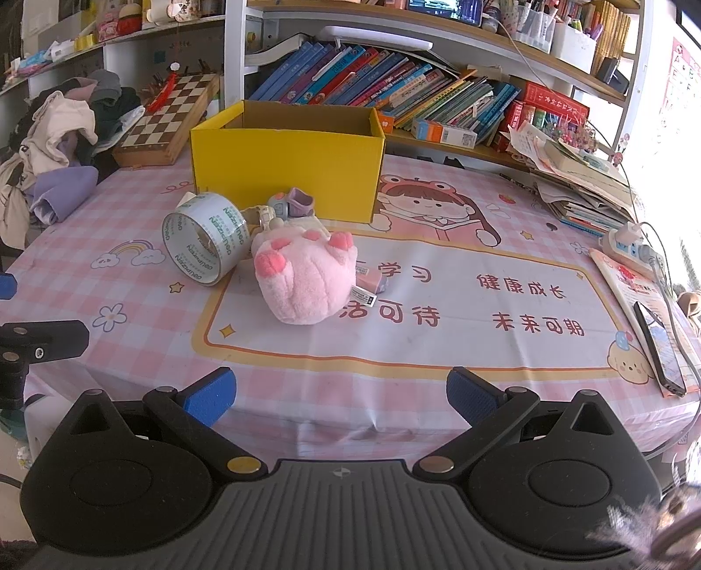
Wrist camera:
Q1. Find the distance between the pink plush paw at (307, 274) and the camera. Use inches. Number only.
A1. 9.7

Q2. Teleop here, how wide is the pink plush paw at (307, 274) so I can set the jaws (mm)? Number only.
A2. 81

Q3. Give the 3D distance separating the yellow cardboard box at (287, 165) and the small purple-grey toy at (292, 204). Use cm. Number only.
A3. 5.1

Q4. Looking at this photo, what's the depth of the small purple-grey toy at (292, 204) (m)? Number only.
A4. 0.372

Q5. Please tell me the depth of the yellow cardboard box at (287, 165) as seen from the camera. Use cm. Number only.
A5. 37.2

